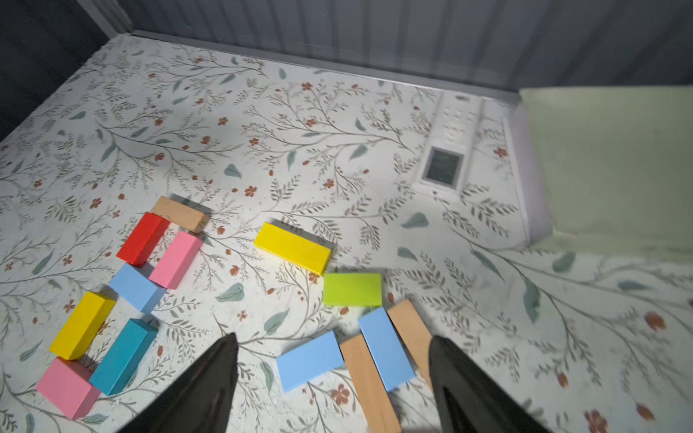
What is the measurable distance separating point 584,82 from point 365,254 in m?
0.388

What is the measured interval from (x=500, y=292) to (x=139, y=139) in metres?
0.548

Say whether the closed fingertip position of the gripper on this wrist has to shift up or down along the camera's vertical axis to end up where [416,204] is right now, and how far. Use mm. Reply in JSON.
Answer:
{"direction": "up", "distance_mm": 60}

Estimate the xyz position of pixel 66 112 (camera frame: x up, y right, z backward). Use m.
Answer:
(0.173, -0.501, -0.450)

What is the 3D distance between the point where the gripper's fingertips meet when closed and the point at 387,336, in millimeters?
156

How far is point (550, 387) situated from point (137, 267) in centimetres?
44.4

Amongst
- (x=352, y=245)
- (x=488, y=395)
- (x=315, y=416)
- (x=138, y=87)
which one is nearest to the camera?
(x=488, y=395)

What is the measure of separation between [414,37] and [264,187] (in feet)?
1.036

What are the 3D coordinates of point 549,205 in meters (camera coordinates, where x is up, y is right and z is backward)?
(0.007, 0.209, -0.236)

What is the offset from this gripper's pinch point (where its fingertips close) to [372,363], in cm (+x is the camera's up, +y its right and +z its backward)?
(-7.9, 3.3, -12.9)

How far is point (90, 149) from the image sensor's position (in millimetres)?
401

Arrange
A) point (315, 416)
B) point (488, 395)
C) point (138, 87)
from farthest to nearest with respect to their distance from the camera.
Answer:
1. point (138, 87)
2. point (315, 416)
3. point (488, 395)

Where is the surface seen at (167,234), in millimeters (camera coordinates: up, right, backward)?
(-26, -221, -319)

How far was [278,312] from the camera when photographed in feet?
0.861

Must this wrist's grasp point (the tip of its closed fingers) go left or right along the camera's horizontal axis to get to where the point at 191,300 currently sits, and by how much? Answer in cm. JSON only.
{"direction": "left", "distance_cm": 16.6}

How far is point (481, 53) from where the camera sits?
35.9 cm

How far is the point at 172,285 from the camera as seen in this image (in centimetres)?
28.1

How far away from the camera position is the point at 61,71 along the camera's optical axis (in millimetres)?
506

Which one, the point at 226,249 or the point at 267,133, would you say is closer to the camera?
the point at 226,249

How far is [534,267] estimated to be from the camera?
9.95 inches

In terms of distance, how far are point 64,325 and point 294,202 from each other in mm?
283

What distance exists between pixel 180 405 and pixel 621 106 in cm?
44.1

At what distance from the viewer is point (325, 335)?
0.237 m

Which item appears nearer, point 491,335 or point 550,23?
point 491,335

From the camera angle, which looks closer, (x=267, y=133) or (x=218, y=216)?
(x=218, y=216)

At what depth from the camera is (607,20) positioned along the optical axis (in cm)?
28.3

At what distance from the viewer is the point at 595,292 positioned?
23.7cm
